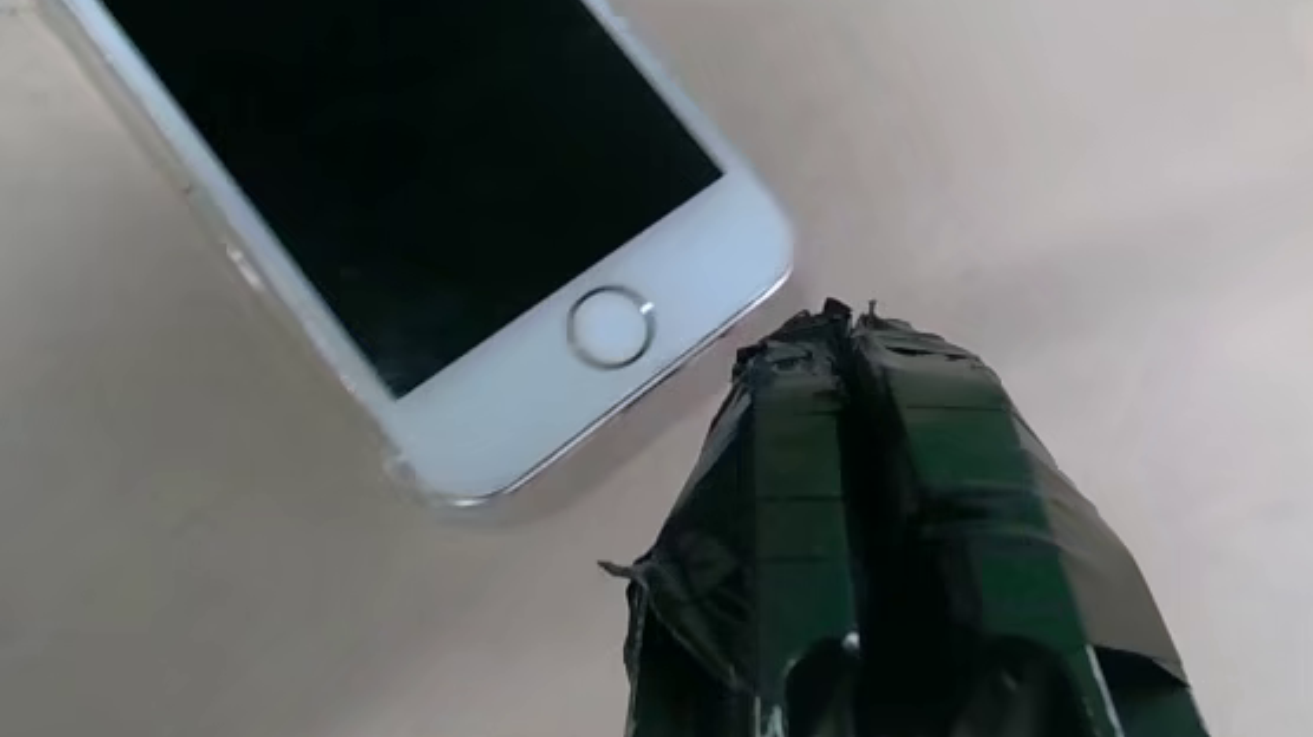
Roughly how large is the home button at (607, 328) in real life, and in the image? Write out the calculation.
Physical size ≈ 1.1 cm
Endpoints: (567, 328), (655, 328)
Size in pixels = 655 - 567 = 88 px
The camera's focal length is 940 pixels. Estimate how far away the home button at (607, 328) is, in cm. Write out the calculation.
Distance from the camera = focal length × physical size / size in pixels = 940 × 1.1 / 88 = 11.8 cm
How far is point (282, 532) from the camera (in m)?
0.10
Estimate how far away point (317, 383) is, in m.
0.11
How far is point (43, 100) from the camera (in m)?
0.11
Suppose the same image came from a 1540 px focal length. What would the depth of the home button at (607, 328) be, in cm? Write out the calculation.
Distance from the camera = focal length × physical size / size in pixels = 1540 × 1.1 / 88 = 19.3 cm
